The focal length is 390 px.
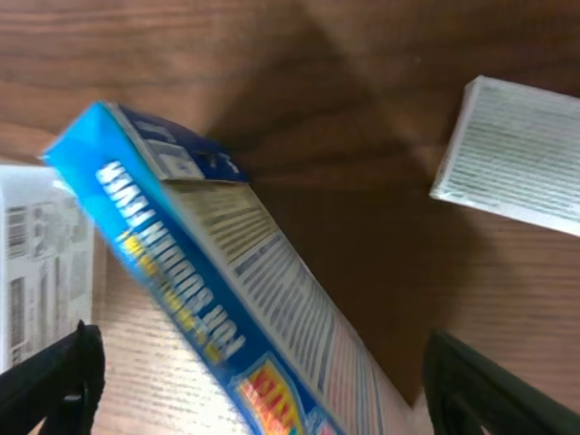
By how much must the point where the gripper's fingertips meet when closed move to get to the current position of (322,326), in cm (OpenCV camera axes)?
(1.9, 0.6, 5.1)

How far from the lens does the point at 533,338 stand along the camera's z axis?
18.5 centimetres

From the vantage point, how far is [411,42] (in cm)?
18.1

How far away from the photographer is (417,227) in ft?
0.619

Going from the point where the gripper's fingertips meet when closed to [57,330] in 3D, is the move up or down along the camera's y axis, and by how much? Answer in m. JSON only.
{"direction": "down", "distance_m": 0.024}

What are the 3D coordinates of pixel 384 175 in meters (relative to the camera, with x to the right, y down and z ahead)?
(0.044, -0.020, 0.189)

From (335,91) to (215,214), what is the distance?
9.8 cm

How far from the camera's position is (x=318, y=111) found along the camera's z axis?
0.191m

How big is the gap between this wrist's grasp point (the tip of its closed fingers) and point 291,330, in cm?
2.5

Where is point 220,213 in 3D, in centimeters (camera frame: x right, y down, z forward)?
(-2.3, -0.1, 13.0)

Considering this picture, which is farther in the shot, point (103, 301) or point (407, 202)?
point (103, 301)

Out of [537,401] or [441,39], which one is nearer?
[537,401]

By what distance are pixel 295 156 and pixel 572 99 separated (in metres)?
0.112

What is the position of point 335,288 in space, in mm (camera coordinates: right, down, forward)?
(22, 35, 198)

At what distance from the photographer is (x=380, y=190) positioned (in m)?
0.190

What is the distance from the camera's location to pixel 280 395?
0.100m

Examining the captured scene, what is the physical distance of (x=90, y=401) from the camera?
8.1 cm

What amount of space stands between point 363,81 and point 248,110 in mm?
57

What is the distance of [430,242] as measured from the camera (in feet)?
0.617

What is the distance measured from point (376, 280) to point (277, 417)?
10.7cm

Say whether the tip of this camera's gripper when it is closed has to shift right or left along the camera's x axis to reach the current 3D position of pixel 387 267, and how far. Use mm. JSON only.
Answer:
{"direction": "right", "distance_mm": 53}

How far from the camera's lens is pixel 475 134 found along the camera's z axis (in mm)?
157

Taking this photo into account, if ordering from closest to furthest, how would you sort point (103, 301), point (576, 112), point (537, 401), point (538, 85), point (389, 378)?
point (537, 401), point (576, 112), point (538, 85), point (389, 378), point (103, 301)

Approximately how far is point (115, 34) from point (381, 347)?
215mm

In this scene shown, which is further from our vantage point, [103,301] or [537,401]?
[103,301]

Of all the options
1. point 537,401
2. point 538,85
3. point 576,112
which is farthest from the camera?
point 538,85

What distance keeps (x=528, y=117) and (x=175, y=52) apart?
0.164 m
